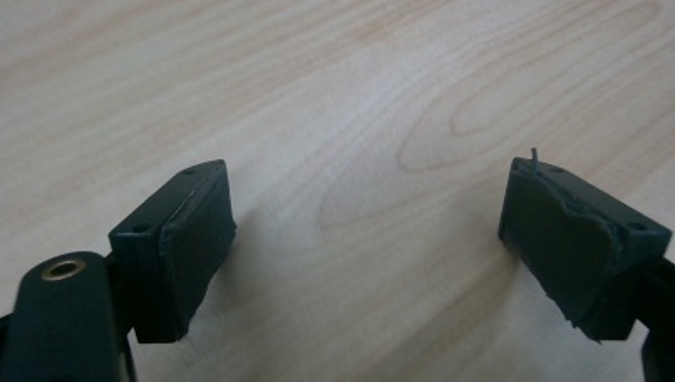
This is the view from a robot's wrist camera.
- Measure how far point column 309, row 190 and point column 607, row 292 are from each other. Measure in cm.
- 7.5 centimetres
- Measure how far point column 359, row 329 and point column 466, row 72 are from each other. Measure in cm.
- 9.2 centimetres
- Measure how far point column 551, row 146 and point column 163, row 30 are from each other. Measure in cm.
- 14.4 centimetres
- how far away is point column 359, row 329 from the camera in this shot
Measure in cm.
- 9.3 centimetres
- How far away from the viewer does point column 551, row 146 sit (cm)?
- 11.3 centimetres
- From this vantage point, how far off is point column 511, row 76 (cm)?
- 12.5 centimetres
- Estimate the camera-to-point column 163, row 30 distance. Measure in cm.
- 13.8 centimetres
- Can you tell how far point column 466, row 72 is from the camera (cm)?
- 12.6 centimetres
